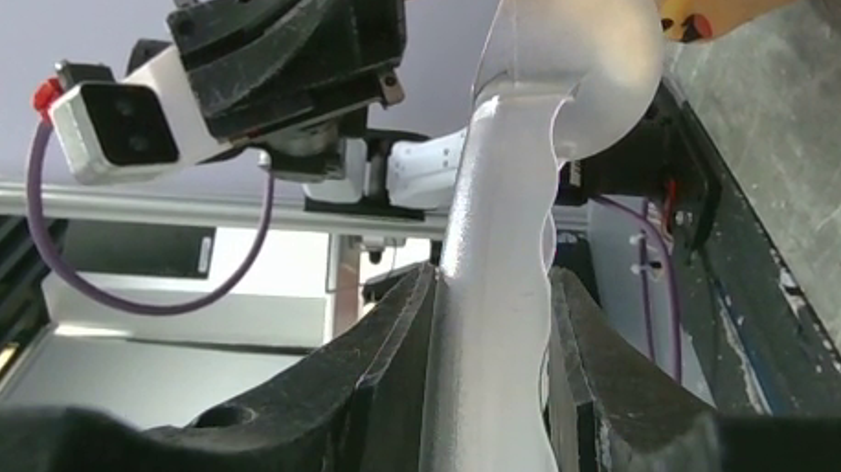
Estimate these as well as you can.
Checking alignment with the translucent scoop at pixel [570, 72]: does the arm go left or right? right
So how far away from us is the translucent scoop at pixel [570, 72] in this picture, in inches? 6.6 inches
